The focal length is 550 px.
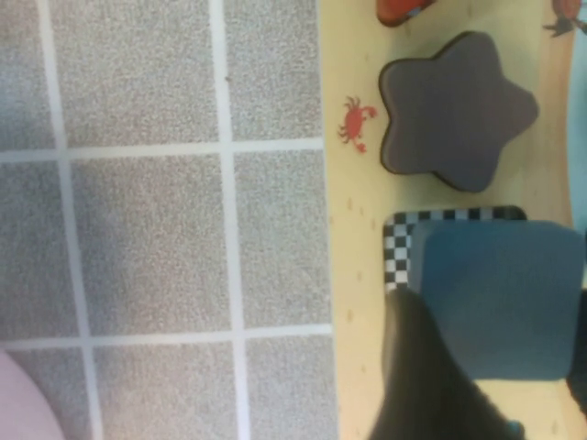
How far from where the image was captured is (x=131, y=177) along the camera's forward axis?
13.6 centimetres

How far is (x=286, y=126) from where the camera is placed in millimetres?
135

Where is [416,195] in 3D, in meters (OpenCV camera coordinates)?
(0.033, -0.008, 0.138)

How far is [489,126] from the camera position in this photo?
0.132 m

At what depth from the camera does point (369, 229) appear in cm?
14.0

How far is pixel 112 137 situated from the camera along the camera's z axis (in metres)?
0.135

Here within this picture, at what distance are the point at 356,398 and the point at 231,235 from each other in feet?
0.181

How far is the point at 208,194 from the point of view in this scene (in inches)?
5.42

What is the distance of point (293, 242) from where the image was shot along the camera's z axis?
14.0cm

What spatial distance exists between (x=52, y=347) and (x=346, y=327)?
7.6cm

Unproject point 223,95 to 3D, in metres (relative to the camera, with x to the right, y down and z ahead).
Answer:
(-0.015, -0.032, 0.134)

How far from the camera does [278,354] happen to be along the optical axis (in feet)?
0.477

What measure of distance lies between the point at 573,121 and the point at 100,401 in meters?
0.139

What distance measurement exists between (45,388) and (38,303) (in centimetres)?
2.3

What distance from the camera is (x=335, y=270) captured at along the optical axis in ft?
0.465

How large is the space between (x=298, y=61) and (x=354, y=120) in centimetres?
1.9

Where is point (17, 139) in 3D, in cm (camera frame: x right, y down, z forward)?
(-6.4, -2.1, 13.4)

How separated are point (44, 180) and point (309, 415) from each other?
0.298 feet
